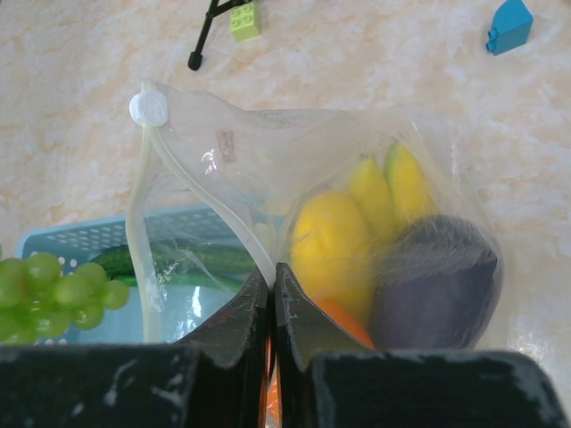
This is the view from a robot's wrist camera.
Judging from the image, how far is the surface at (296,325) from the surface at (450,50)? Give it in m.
0.392 m
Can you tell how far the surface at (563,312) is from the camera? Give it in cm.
29.3 cm
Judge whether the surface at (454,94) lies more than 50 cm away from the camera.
No
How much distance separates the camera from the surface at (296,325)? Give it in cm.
8.6 cm
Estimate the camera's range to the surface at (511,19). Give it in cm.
34.3 cm
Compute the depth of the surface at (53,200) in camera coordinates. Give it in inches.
20.5 in
